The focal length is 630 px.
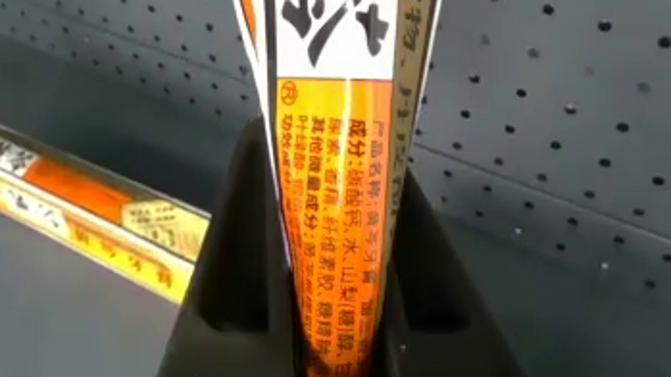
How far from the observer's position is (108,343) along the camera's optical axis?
368 mm

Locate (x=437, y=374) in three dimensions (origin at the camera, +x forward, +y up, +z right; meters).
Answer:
(0.077, -0.022, 0.012)

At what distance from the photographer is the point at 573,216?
380 millimetres

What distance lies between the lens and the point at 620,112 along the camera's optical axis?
0.32m

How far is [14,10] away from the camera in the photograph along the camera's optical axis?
0.51m

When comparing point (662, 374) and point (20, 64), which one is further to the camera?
point (20, 64)

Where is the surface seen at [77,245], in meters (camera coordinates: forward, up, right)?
(0.393, -0.037, -0.167)

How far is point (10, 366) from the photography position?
35.6cm

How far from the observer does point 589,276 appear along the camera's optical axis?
0.40 meters

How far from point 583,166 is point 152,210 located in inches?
9.49

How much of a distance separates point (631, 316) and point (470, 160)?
12.7 cm

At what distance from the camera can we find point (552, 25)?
307 mm

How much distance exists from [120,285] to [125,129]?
0.447 ft

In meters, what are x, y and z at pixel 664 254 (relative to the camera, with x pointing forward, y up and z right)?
(0.367, -0.036, 0.179)

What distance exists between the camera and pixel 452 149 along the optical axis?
1.269 feet

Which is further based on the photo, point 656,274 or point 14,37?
point 14,37

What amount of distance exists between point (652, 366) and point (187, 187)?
0.30 meters

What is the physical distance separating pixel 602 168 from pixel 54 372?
326 millimetres

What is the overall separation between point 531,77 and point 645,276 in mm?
140

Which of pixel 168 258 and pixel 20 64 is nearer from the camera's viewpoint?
pixel 168 258

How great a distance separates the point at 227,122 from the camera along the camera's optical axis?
469 millimetres
